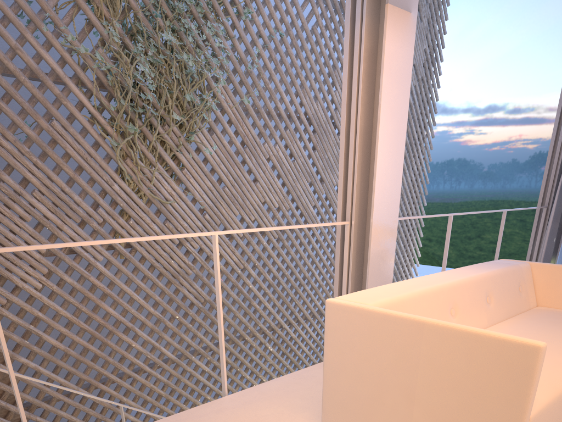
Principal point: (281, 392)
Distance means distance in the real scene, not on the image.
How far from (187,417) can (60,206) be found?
1.59 meters

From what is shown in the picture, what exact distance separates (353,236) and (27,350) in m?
3.13

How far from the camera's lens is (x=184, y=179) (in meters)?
2.70

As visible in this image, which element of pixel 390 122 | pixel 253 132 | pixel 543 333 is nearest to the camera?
pixel 543 333

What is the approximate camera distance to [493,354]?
0.82 metres

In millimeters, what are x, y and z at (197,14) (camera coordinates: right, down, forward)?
(-458, -2085, 2489)

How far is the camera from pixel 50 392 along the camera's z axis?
2425 mm

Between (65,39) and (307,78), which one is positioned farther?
(307,78)

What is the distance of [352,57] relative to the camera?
55.9 inches

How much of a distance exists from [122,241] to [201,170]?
79.2 inches

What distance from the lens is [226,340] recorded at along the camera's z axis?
3.53m

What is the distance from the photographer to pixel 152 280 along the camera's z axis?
2.72 m

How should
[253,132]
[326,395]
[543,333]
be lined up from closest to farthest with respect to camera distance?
[326,395]
[543,333]
[253,132]

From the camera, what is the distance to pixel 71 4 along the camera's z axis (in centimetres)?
320

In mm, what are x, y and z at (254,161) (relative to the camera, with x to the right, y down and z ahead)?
(-181, -1568, 3069)

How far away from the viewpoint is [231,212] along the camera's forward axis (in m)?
3.04

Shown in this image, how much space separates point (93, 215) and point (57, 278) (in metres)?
1.56

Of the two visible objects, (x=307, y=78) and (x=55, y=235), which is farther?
(x=307, y=78)

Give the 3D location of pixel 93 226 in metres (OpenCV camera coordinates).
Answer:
(-0.99, -0.87, 2.37)

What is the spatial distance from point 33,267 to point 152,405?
1133mm

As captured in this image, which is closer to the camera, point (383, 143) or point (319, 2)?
point (383, 143)

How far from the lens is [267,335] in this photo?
147 inches

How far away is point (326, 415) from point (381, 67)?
41.4 inches
